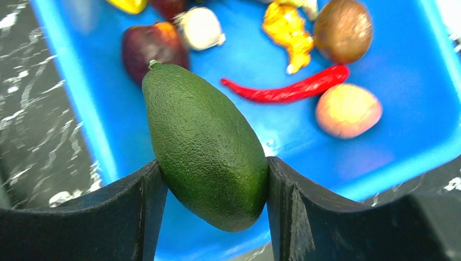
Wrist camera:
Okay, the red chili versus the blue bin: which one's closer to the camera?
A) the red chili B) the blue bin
B
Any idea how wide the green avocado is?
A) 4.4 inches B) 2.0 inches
B
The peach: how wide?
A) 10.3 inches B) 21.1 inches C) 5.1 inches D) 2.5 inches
D
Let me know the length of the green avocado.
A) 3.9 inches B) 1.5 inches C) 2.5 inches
A
